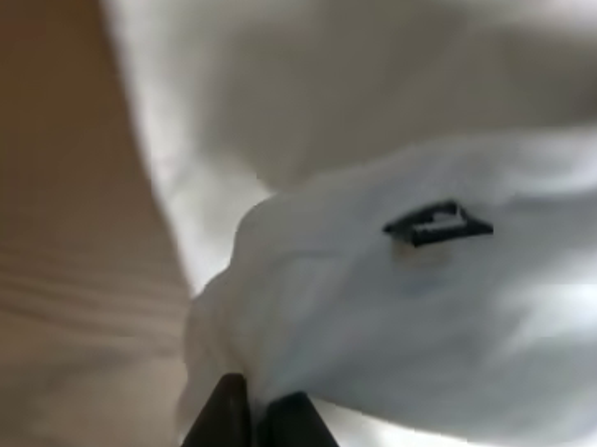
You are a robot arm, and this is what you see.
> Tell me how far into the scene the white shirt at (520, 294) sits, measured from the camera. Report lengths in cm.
19.7
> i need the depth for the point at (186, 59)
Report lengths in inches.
7.7
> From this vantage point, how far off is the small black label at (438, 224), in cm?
18.9
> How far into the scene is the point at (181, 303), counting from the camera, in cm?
20.8
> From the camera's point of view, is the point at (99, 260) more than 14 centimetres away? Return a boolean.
True
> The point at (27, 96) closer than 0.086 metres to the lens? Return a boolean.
False
